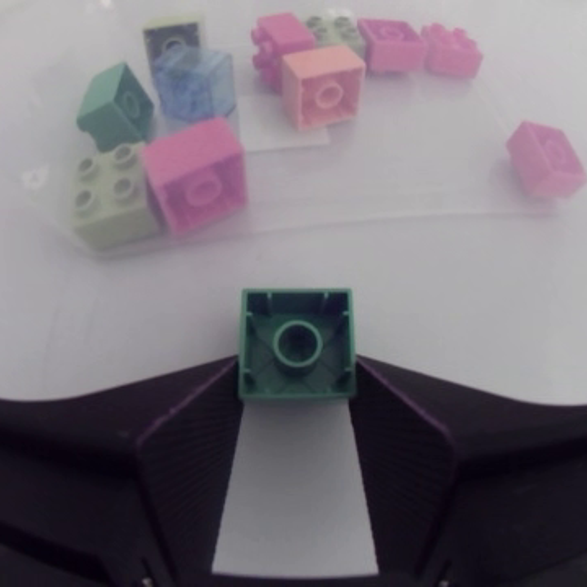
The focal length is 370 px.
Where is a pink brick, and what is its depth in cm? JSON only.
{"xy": [193, 160], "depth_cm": 11.1}
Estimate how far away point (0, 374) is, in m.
0.11
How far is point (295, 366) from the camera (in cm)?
9.0
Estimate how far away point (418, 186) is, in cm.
15.0
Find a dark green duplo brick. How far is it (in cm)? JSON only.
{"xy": [295, 326], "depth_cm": 9.7}
